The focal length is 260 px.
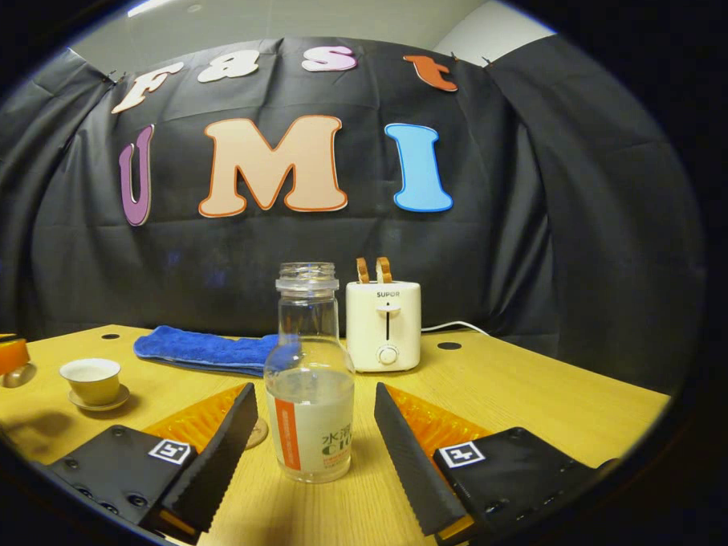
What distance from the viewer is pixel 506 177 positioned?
68.7 centimetres

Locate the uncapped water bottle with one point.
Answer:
[309,383]

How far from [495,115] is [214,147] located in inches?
37.89

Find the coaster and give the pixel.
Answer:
(254,433)

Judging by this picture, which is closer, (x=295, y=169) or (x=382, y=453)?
(x=382, y=453)

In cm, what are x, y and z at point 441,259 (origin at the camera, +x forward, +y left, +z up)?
(66.7, -21.1, 4.0)

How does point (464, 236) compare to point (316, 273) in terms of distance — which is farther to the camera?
point (464, 236)

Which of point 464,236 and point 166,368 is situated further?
point 464,236

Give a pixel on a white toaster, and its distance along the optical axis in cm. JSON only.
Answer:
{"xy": [382, 325], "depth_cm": 41.5}

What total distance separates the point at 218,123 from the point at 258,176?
0.265 m

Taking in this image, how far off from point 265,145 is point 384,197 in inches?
14.25

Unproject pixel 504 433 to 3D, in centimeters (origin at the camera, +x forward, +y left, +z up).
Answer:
(7.7, -6.4, -7.5)

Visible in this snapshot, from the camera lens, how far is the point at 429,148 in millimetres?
661

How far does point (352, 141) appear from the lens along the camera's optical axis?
621 mm

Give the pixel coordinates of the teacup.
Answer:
[91, 380]

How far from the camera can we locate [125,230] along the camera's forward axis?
0.516 meters

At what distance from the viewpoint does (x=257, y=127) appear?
0.574 meters

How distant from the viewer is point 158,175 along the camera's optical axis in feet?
1.667

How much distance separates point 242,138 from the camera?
1.843 ft

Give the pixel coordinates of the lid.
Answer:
(17, 375)

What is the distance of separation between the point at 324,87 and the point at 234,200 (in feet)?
1.695

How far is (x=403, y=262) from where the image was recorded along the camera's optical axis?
660 millimetres
